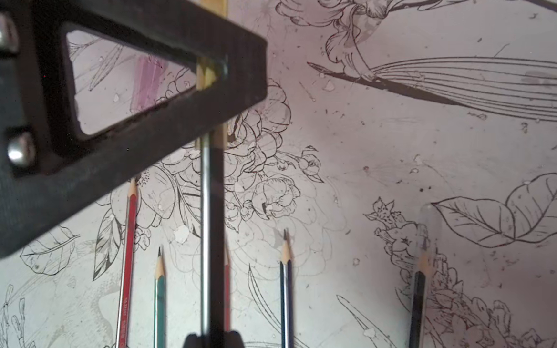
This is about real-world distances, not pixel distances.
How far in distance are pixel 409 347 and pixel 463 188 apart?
0.296 feet

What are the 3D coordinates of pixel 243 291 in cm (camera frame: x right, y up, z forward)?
(-2.5, -7.2, 21.3)

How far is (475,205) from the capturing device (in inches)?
8.39

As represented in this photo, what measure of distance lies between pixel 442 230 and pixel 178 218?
0.166 meters

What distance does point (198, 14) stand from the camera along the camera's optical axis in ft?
0.246

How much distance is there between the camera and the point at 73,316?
0.719ft

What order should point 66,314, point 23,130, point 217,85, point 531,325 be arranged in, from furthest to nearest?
point 66,314, point 531,325, point 217,85, point 23,130

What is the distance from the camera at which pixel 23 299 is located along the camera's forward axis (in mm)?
226

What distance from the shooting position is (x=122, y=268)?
0.223m

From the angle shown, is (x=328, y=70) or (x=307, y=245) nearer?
(x=307, y=245)

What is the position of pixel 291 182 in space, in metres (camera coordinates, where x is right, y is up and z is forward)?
(0.006, -0.005, 0.226)

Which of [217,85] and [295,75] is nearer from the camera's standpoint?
[217,85]

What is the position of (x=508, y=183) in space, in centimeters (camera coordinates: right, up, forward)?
(12.5, -0.5, 21.4)

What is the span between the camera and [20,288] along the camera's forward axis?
0.228 metres

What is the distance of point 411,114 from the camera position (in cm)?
22.9

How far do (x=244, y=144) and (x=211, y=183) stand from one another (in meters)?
0.143

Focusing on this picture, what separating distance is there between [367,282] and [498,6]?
18.4cm

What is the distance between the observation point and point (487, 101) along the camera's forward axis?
0.742ft

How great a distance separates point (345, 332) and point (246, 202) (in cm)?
9.4

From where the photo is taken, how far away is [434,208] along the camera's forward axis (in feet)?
0.700

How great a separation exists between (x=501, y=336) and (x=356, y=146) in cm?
11.9

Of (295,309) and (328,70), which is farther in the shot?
(328,70)

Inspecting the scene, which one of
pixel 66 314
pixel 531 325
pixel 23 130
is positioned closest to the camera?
pixel 23 130
